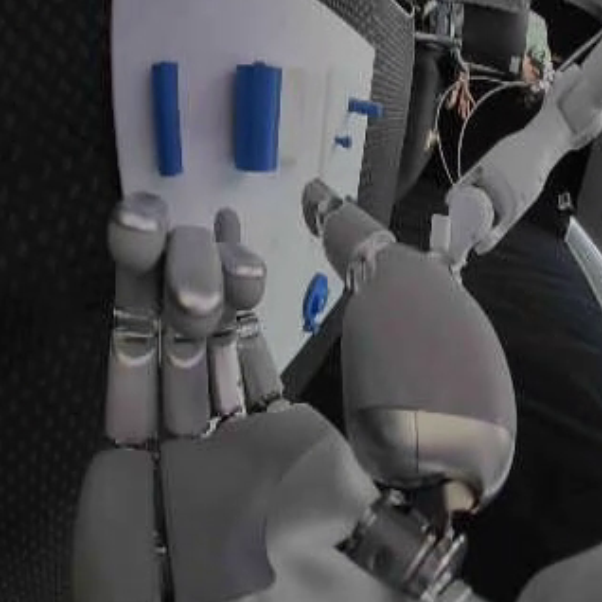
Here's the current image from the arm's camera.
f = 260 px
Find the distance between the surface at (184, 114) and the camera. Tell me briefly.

Approximately 5.0 inches.

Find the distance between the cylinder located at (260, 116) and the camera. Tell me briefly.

Approximately 5.7 inches.

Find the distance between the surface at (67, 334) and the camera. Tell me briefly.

Approximately 4.3 inches.

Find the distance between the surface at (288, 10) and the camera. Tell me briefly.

Approximately 6.1 inches.

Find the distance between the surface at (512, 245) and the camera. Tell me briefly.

Approximately 66.6 inches.

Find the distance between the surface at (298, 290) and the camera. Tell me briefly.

Approximately 13.4 inches.

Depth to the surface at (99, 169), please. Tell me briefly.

I'd estimate 3.9 inches.

